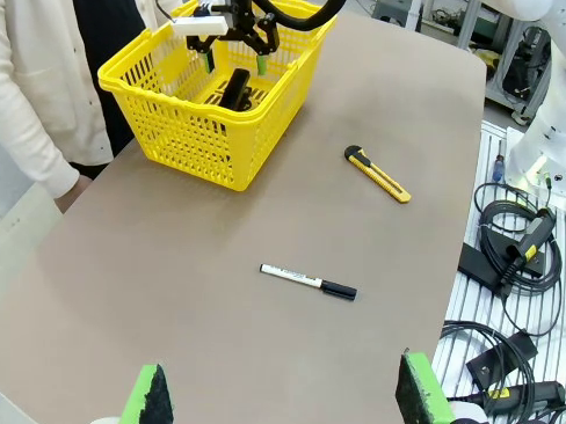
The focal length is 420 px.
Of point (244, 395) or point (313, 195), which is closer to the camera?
point (244, 395)

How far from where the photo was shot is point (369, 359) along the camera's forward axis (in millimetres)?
510

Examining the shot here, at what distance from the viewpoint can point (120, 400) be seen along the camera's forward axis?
453 mm

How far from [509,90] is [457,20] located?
1025 millimetres

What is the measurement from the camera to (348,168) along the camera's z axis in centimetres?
71.1

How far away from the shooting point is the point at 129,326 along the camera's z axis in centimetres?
51.4

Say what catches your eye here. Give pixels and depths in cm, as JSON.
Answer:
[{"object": "yellow basket", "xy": [190, 121], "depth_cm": 54.0}, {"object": "yellow-and-black utility knife", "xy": [379, 175], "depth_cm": 69.4}, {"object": "white-barrelled marker", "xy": [307, 283], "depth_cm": 56.9}, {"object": "black stapler", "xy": [237, 89], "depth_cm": 71.9}]

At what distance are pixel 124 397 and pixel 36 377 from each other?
5.17 inches

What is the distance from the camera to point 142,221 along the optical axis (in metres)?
0.617

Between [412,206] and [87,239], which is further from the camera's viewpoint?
[412,206]

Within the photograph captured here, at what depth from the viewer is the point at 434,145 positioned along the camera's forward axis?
30.24 inches

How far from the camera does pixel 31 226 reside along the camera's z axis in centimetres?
166.7

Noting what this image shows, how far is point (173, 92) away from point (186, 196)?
0.203 metres

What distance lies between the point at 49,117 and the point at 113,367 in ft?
1.559

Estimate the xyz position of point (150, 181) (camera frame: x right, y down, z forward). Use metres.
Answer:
(-0.217, -0.052, 0.666)

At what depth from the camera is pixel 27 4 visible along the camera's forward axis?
50.5 centimetres

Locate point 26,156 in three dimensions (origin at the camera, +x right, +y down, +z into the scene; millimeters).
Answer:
(-434, -100, 617)

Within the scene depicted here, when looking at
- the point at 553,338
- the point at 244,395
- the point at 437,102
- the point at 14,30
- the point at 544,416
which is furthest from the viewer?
the point at 437,102
